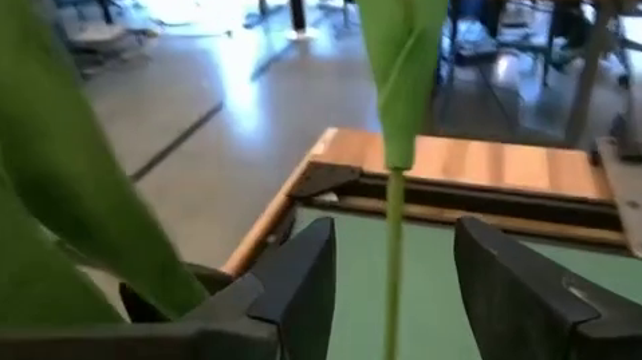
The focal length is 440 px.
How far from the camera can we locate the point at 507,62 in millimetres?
2763

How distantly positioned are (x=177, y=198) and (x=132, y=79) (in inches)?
64.03

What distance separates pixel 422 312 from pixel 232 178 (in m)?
1.816

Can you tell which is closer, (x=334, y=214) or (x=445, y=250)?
(x=445, y=250)

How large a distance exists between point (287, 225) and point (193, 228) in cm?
148.7

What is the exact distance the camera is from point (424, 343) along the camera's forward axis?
0.930 feet

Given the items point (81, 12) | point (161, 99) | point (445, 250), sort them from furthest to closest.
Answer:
point (81, 12), point (161, 99), point (445, 250)

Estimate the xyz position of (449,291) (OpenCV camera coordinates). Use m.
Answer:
(0.094, 0.081, 0.314)

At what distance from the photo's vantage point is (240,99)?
109.46 inches

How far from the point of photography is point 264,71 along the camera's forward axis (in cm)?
314.5

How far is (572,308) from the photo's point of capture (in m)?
0.060

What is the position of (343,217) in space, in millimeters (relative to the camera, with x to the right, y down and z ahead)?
(21, 34, 393)

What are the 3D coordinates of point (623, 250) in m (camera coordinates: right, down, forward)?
(0.238, 0.056, 0.323)

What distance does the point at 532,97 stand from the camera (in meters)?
2.320

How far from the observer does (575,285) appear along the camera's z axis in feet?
0.220

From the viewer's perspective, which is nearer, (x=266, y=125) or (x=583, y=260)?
(x=583, y=260)

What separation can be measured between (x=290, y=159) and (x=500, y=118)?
1099 millimetres

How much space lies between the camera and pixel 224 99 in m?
2.785

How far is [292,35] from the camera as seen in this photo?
3.679 m

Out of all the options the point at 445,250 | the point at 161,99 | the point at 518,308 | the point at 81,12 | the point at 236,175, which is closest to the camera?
the point at 518,308

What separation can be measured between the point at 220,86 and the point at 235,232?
151.1cm

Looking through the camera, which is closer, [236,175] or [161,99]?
[236,175]

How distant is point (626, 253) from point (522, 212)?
84mm
